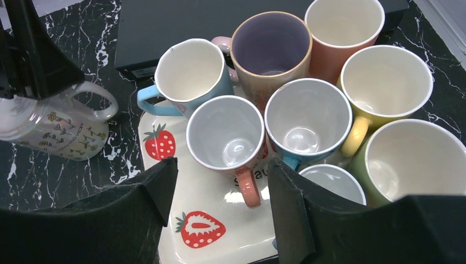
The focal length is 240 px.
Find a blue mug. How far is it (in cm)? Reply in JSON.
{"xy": [308, 119], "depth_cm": 30.8}
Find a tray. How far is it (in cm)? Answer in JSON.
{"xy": [235, 226], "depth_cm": 30.7}
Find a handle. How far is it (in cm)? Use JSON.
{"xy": [164, 111], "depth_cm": 31.6}
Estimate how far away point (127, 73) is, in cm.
40.0
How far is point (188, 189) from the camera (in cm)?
33.5
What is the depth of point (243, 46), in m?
0.276
